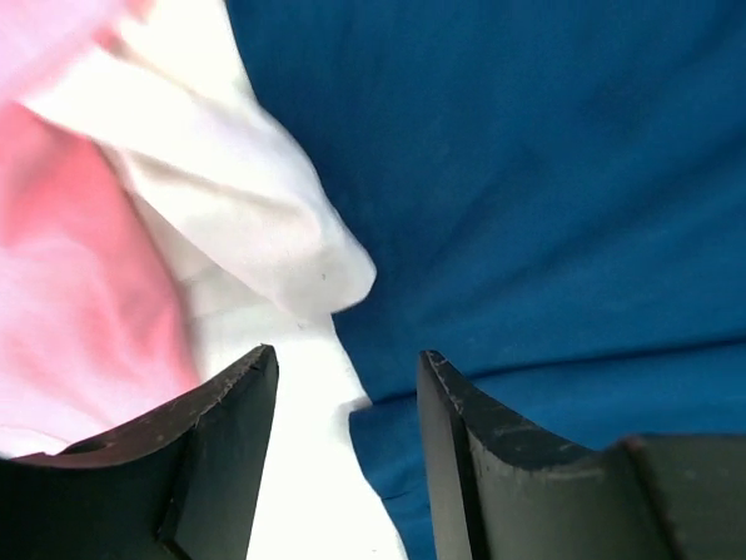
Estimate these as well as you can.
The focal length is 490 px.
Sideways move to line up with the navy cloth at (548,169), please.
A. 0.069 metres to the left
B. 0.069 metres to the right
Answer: B
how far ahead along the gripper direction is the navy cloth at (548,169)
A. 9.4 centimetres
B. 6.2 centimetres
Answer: B
